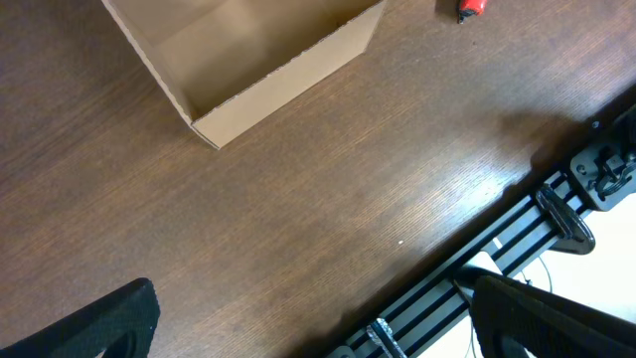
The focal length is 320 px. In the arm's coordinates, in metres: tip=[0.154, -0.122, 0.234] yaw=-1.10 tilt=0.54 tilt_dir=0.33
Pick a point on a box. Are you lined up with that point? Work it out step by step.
Box: pixel (237, 54)
Where the gripper would land: (298, 228)
Error right in the image ≈ -0.069 m
Error up in the image ≈ 0.186 m
Image right, in the arm's axes = (cos(yaw), sin(yaw)) = (cos(-1.10), sin(-1.10)) = (0.454, -0.891)
Image up, in the arm's axes = (-sin(yaw), cos(yaw)) = (0.891, 0.454)
Move = error right * image right + error up * image up = -0.069 * (0.454, -0.891) + 0.186 * (0.891, 0.454) = (0.134, 0.146) m
Goal = tip + move = (0.154, -0.122) + (0.134, 0.146) = (0.288, 0.024) m
Distance to move = sqrt(0.134^2 + 0.146^2) = 0.198 m
Lined up (within 0.02 m)? 0.198 >= 0.02, so no
